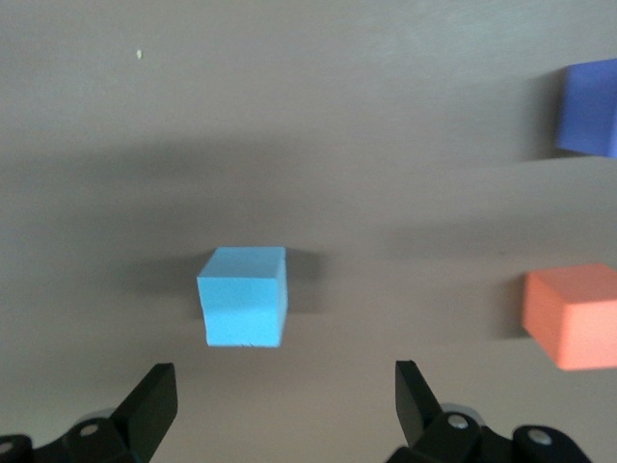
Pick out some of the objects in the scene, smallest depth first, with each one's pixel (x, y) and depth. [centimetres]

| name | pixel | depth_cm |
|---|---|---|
| light blue cube | [588, 118] | 25.1 |
| light blue cube | [242, 290] | 26.4 |
| orange cube | [571, 313] | 27.5 |

